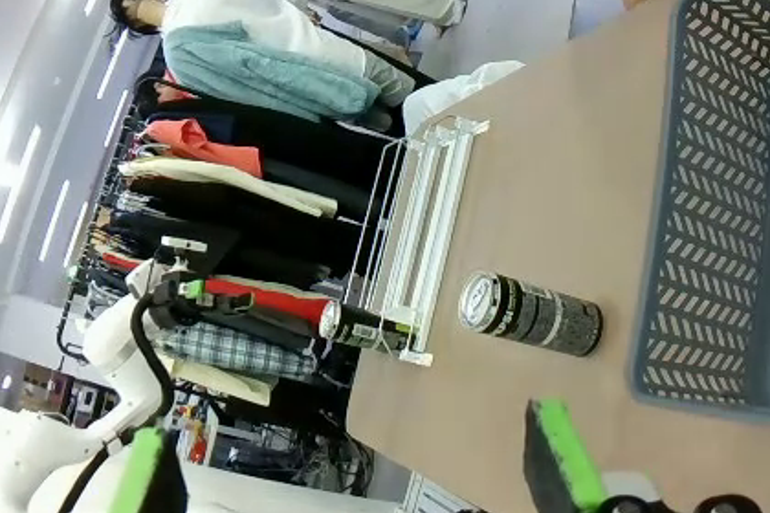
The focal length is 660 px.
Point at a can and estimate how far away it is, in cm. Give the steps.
Location: (503, 306)
Edges: (524, 341), (538, 286)
Apparent size = sqrt((538 - 524)^2 + (341 - 286)^2) = 57 px
Actual size: about 5.3 cm
Distance from the camera = focal length * actual size / apparent size = 660 * 5.3 / 57 = 61.4 cm
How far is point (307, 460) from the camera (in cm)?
333.7
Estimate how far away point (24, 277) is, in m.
4.706
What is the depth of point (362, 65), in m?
2.243
